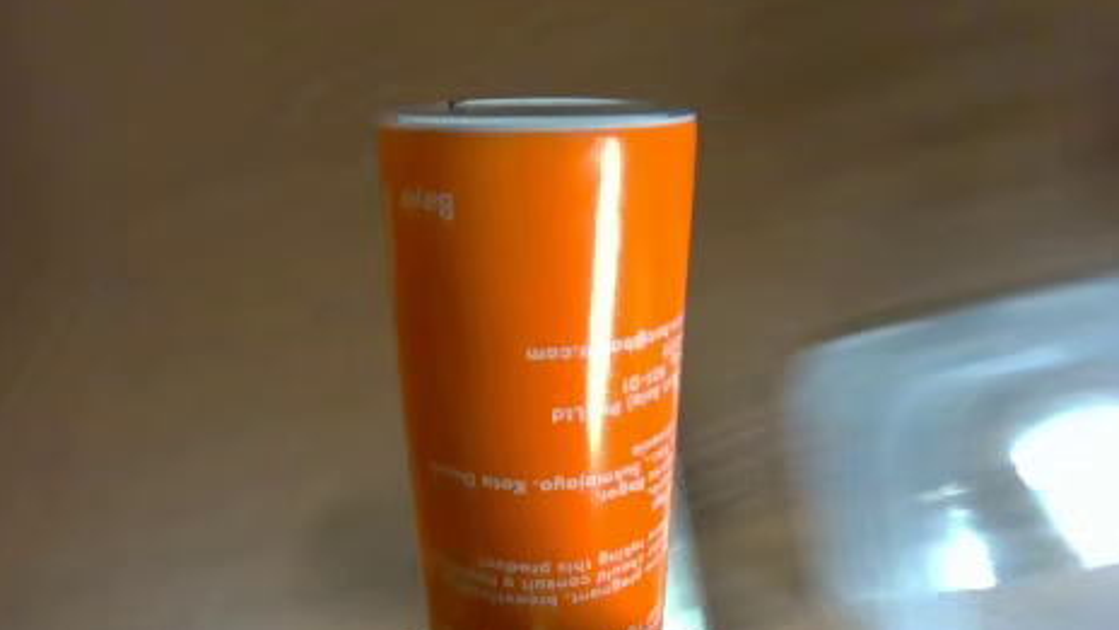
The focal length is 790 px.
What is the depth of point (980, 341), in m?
0.29
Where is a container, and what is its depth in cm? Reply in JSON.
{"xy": [1084, 525], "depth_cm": 31.3}
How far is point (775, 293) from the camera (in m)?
0.28
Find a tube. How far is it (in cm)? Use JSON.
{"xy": [534, 404], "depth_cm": 7.0}
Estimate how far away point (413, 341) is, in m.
0.07
